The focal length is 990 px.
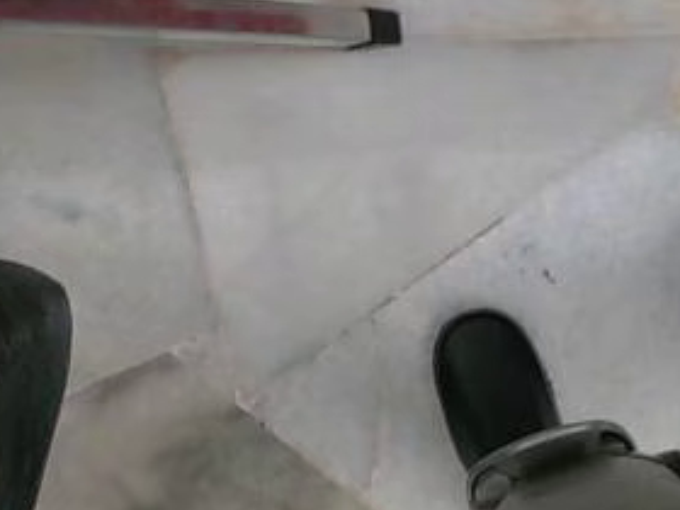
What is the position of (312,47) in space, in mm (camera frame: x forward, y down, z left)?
(642, -134, 18)

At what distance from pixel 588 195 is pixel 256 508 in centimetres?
30.2

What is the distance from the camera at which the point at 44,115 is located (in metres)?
0.656

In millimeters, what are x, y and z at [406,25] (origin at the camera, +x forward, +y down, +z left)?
(637, -148, -43)

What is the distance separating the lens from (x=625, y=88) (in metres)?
0.631

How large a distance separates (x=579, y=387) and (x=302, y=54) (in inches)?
11.09

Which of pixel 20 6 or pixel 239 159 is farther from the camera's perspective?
pixel 239 159

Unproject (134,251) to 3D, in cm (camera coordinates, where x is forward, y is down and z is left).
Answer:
(66.0, -0.2, 13.7)

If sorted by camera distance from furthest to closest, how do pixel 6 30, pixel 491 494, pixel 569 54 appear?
pixel 569 54 > pixel 491 494 > pixel 6 30

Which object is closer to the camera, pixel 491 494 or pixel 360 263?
pixel 491 494

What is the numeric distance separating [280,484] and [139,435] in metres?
0.101

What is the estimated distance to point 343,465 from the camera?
0.661 metres

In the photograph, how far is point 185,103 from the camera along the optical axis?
2.133 feet

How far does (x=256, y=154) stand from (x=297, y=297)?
98 millimetres

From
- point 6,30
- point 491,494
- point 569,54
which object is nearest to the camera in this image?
point 6,30

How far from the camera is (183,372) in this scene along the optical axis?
664 millimetres

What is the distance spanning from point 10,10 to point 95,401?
13.51 inches

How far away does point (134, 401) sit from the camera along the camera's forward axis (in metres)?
0.667

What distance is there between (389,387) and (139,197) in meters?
0.208

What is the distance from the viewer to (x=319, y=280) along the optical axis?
65.3 centimetres

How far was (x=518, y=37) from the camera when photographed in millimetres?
633

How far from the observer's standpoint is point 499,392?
611 mm

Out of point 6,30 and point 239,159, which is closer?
point 6,30
